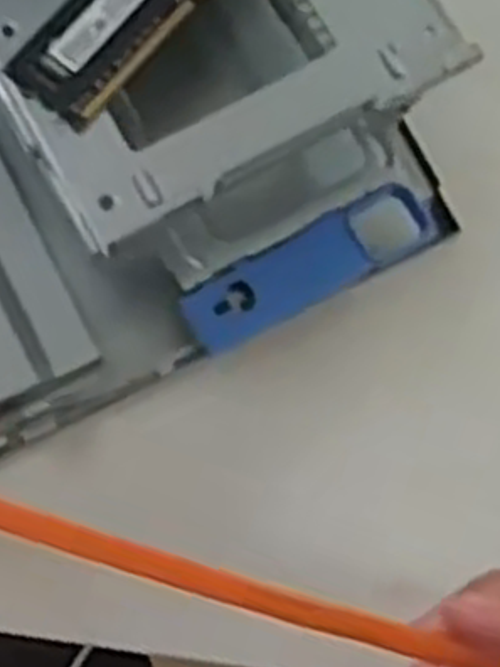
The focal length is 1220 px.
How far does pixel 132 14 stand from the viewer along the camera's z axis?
360 mm

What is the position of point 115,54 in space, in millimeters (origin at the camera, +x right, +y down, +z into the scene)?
(-40, -82, 357)

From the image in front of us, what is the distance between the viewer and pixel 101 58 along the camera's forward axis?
14.05 inches

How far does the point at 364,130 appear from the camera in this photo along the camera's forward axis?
0.392 meters

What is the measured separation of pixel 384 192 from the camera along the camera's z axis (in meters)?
0.391

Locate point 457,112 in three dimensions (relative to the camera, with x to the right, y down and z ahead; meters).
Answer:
(0.092, -0.100, 0.560)

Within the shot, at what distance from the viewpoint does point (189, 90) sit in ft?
1.355

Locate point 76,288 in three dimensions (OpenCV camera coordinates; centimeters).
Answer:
(-5.6, -1.4, 39.0)

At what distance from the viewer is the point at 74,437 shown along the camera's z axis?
0.390 m

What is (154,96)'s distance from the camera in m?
0.412

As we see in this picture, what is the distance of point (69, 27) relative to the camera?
358 mm

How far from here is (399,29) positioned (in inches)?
14.58
